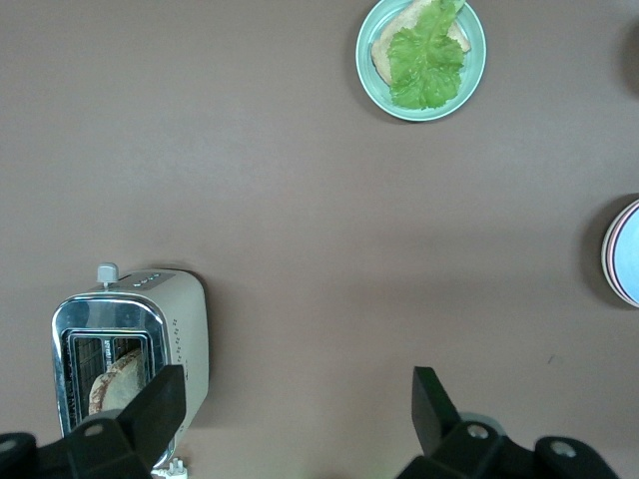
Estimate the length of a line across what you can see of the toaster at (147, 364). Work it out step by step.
True size ≈ 21.7 cm
Edge pixels: (53, 364), (208, 364)
Size in pixels = 208 − 53 = 155 px
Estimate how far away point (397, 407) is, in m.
0.692
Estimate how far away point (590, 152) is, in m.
0.625
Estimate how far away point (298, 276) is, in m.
0.659
